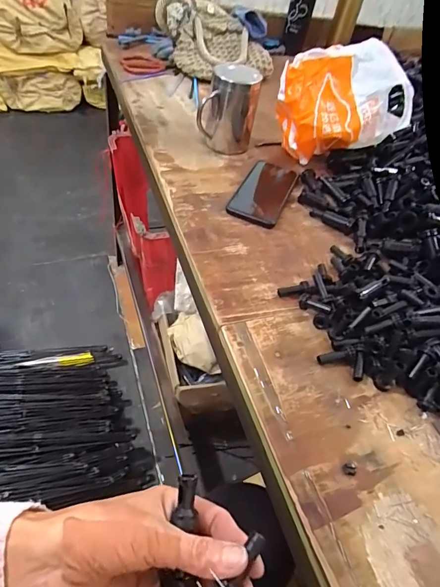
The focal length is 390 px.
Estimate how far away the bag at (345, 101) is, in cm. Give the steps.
Edges: (276, 115), (409, 79)
True span ≈ 22.1 cm
Span in the image = √((409 − 276)² + (115 − 79)²) = 138 px
Depth = focal length × true span / span in the image = 390 × 22.1 / 138 = 62.5 cm
